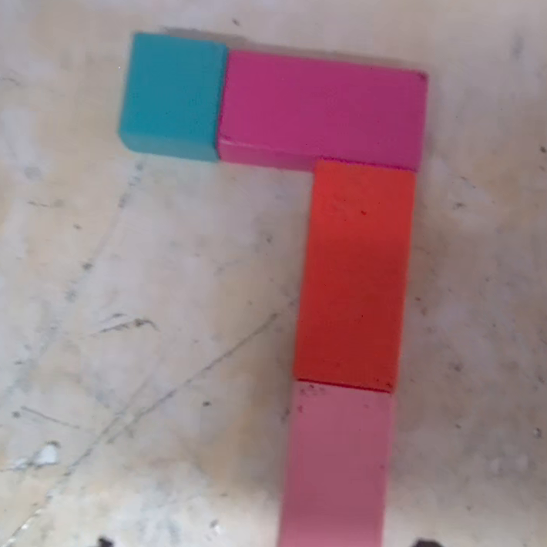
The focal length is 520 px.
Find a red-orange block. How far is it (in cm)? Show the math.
Position in the image: (350, 319)
Edges: (304, 270), (405, 281)
Size in pixels = √((405 − 304)² + (281 − 270)²) = 102 px
True size ≈ 2.9 cm
Depth = focal length × true size / size in pixels = 520 × 2.9 / 102 = 14.8 cm
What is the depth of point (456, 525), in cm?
15.7
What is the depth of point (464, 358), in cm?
16.0
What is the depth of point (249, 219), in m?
0.166
